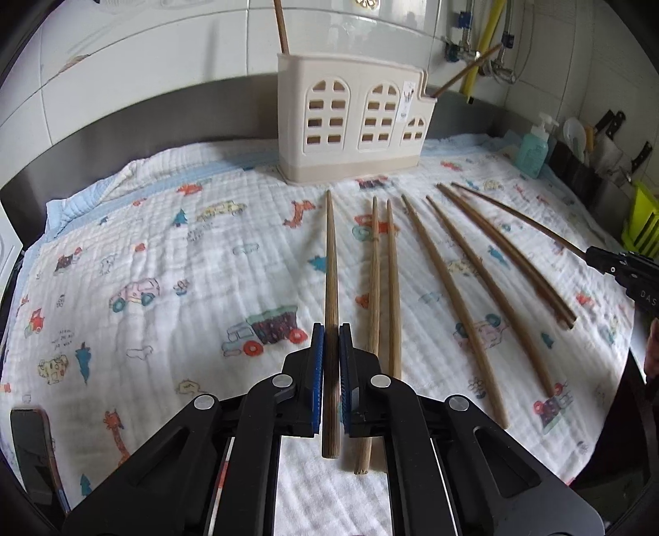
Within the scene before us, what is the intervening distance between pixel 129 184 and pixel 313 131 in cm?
25.0

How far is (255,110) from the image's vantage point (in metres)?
0.29

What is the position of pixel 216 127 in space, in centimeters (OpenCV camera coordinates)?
(-15.9, -19.0, 28.3)

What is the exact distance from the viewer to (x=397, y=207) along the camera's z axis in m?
0.25

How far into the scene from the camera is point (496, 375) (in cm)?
13.8

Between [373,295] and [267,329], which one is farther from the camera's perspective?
[373,295]

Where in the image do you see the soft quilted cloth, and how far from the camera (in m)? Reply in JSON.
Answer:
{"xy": [164, 256], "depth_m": 0.184}

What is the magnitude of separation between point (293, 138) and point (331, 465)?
0.875ft

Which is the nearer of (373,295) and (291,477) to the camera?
(291,477)

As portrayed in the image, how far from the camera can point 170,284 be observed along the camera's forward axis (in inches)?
6.53

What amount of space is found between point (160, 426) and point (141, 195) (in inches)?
10.59

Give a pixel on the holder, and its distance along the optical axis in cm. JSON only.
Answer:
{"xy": [350, 128], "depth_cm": 23.7}

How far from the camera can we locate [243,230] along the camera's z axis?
211mm

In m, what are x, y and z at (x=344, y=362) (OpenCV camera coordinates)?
(0.005, 0.037, 0.093)

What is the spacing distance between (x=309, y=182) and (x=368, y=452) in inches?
10.03

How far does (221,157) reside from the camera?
29.0 centimetres

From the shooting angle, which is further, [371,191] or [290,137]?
[371,191]

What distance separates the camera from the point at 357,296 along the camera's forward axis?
177 mm

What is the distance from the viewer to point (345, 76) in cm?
18.9
